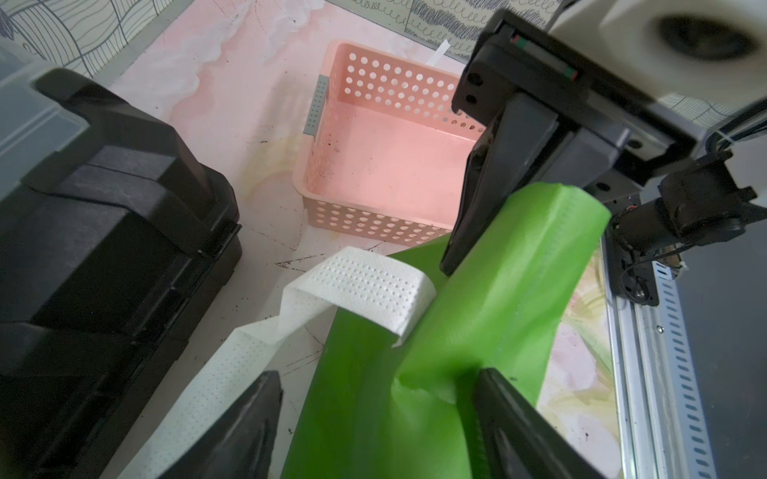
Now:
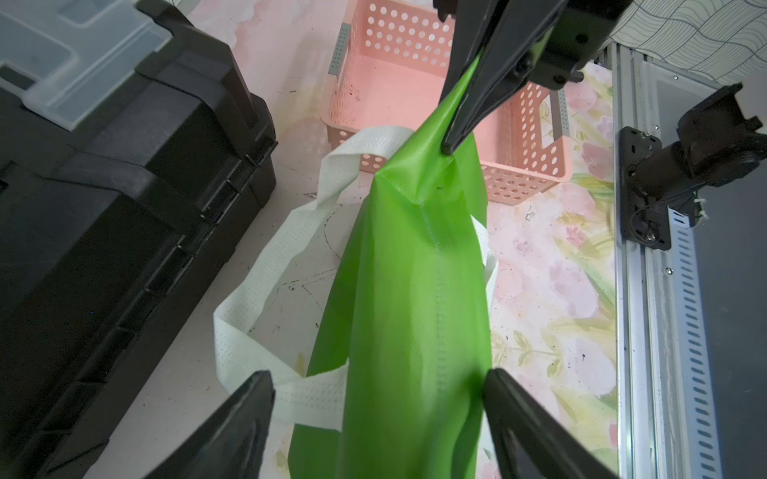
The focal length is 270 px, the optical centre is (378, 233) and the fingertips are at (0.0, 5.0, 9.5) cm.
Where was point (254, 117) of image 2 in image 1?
[209, 202]
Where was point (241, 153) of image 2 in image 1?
[192, 251]
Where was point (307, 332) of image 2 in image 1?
[278, 442]
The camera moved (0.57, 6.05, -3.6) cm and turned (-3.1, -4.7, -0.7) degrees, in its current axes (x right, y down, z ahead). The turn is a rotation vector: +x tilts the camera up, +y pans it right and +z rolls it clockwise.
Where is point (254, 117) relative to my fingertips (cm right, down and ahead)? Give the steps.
Match in image 1: (209, 202)
Lens distortion: small, but non-square pixels can throw off triangulation
Depth by eye ≈ 22.7 cm
Right of the camera ≈ -10.5 cm
Down from the camera ≈ -9.1 cm
Offset = (right, down, depth) - fingertips = (-10.5, -9.1, 22.7) - (0.0, 5.0, 9.5) = (-10.5, -14.1, 13.2) cm
Between the fingers? no
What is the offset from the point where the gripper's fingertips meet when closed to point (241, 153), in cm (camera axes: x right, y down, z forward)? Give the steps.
Match in image 1: (192, 251)
Lens distortion: small, but non-square pixels can throw off triangulation
Depth by eye ≈ 21.8 cm
Right of the camera ≈ -11.1 cm
Down from the camera ≈ -6.0 cm
Offset = (right, down, depth) - fingertips = (-11.1, -6.0, 21.8) - (0.0, 5.0, 9.5) = (-11.1, -11.0, 12.3) cm
Between the fingers? no
